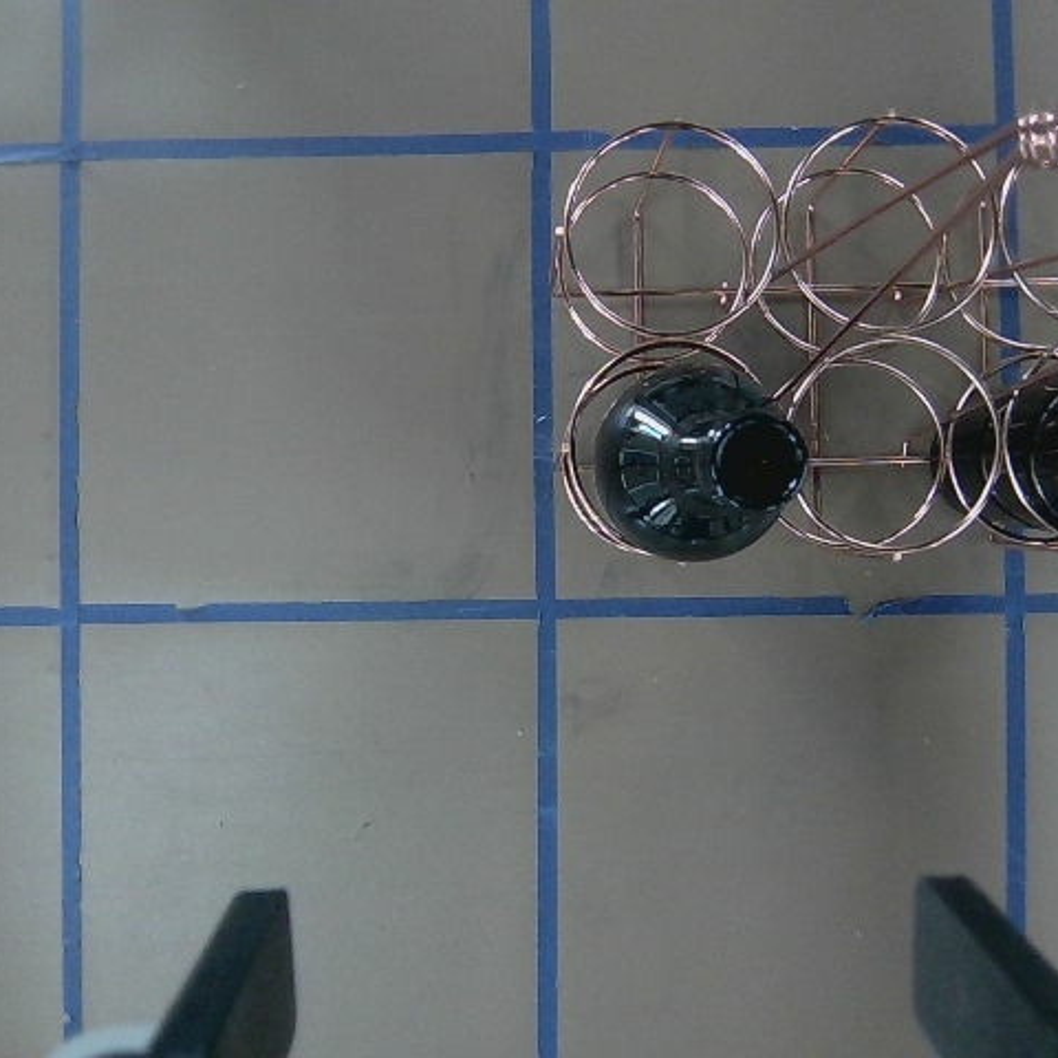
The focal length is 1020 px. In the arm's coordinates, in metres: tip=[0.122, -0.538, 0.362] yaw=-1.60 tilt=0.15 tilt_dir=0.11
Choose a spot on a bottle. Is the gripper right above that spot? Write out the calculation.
Bottle: pixel (699, 457)
Spot straight below the gripper: (563, 682)
Gap right in the image ~ 0.036 m
Gap up in the image ~ 0.085 m
Image right, in the arm's axes = (cos(yaw), sin(yaw)) = (cos(-1.60), sin(-1.60)) = (-0.029, -1.000)
Image up, in the arm's axes = (-sin(yaw), cos(yaw)) = (1.000, -0.029)
Move = gap right * image right + gap up * image up = 0.036 * (-0.029, -1.000) + 0.085 * (1.000, -0.029) = (0.084, -0.038) m
Goal = tip + move = (0.122, -0.538) + (0.084, -0.038) = (0.206, -0.576) m
Distance to move = sqrt(0.084**2 + (-0.038)**2) = 0.092 m
Lined up (within 0.02 m)? 0.092 >= 0.02, so no
